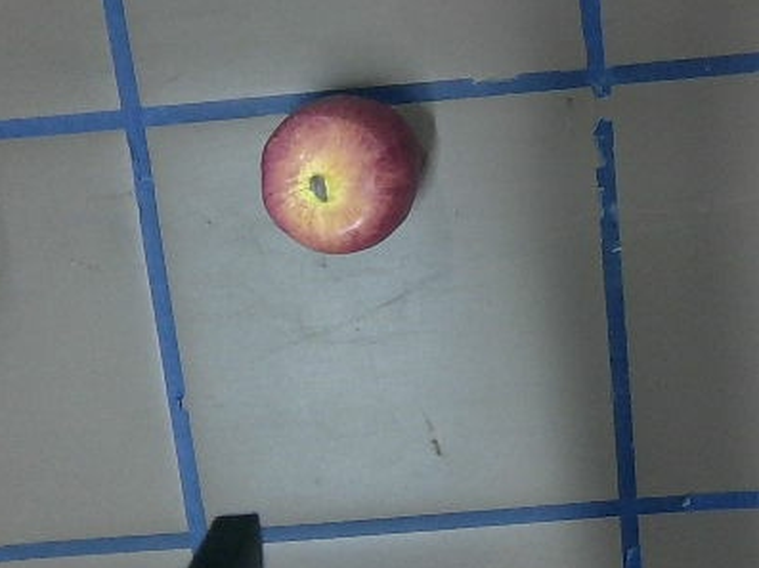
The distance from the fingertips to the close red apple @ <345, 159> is 26.1 cm.
